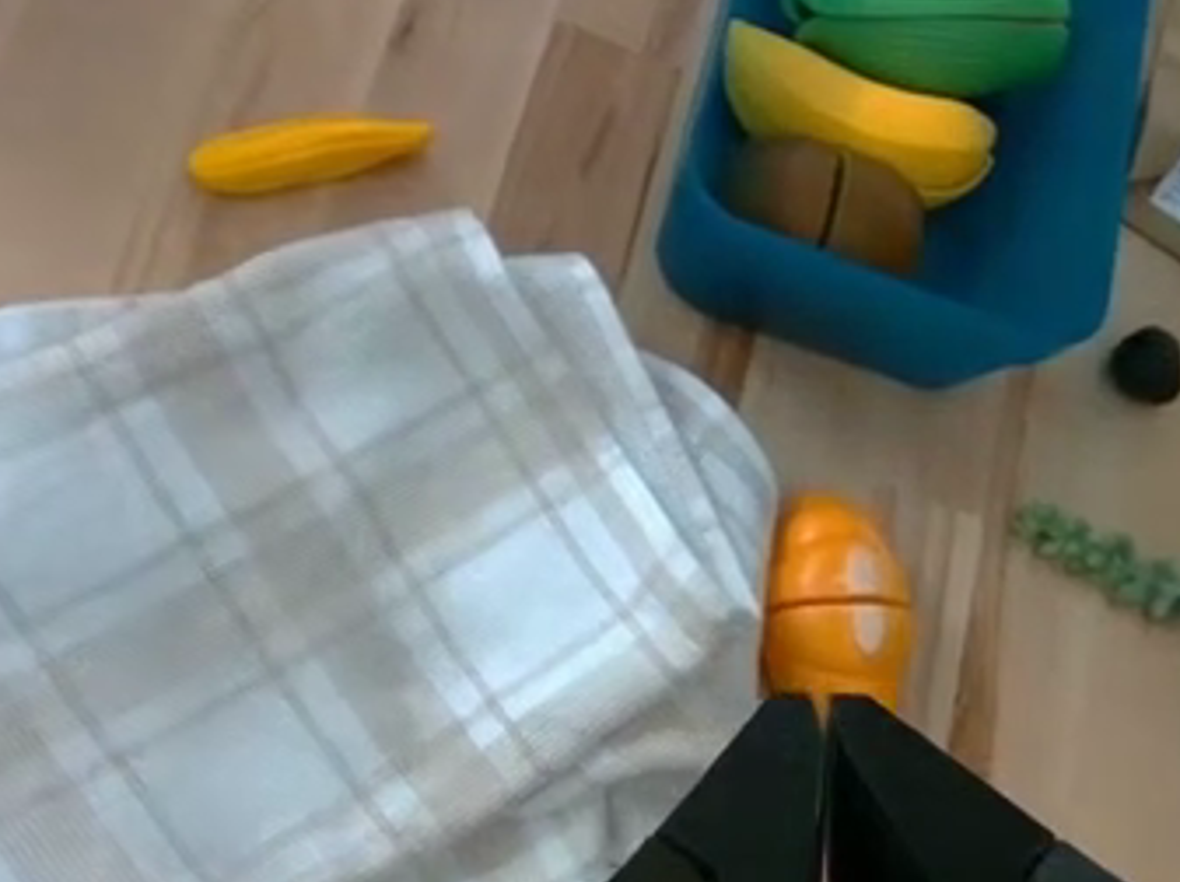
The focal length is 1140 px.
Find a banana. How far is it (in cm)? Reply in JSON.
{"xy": [803, 96], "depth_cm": 34.1}
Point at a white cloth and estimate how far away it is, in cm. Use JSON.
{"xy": [187, 649], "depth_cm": 26.4}
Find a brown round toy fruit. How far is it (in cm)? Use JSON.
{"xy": [817, 194], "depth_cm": 31.8}
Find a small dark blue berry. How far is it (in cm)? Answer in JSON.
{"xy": [1143, 369], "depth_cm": 38.6}
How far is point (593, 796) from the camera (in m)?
0.284
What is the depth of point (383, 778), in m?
0.275
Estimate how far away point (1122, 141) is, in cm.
32.8
